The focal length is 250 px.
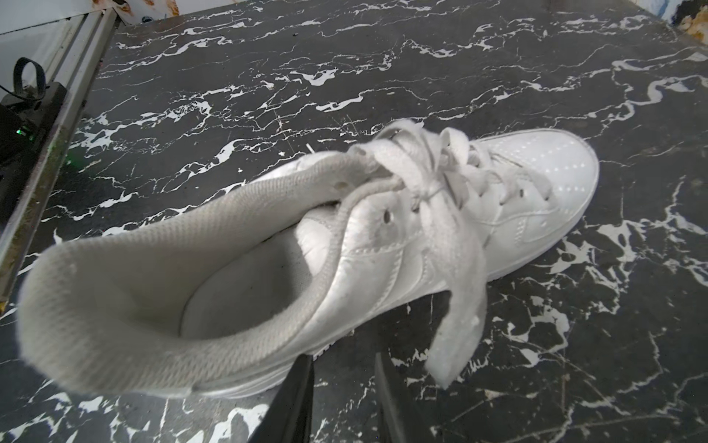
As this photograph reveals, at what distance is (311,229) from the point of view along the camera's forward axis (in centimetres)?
11.1

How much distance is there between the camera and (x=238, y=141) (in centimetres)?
25.7

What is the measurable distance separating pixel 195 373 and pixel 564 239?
238 mm

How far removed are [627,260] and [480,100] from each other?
176 millimetres

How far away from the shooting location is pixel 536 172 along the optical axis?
129 millimetres

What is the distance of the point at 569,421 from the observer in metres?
0.14

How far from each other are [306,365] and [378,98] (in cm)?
25.9

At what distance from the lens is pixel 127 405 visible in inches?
6.17

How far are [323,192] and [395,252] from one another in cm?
3.8

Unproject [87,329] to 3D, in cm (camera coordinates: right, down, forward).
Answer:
(-7.2, 2.8, 7.0)

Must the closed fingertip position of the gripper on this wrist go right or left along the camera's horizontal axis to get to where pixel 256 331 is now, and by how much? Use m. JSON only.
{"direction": "left", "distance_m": 0.032}

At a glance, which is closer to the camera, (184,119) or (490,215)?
(490,215)

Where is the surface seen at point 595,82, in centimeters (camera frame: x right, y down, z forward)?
(26.1, -13.7, 25.6)

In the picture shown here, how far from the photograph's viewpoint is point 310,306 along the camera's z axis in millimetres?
85

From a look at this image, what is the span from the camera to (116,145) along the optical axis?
0.888 ft

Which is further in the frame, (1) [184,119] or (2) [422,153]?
(1) [184,119]

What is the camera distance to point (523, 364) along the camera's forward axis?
150 millimetres

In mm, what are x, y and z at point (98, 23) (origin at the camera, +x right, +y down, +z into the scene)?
(-409, -314, 413)

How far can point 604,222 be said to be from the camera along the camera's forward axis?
0.19 meters

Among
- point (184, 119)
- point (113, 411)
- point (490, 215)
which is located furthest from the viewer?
point (184, 119)

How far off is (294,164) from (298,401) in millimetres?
77

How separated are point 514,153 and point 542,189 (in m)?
0.03

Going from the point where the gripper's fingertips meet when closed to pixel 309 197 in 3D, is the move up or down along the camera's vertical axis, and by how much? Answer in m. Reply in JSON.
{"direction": "up", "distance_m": 0.061}

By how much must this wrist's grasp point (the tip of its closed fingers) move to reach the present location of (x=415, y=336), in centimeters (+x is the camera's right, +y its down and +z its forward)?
(4.6, 1.7, 6.6)

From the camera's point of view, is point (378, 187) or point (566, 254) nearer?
point (378, 187)

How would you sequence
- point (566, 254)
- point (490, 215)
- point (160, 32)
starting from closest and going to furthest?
point (490, 215) → point (566, 254) → point (160, 32)

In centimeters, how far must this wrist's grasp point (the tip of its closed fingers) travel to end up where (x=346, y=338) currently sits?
7.1
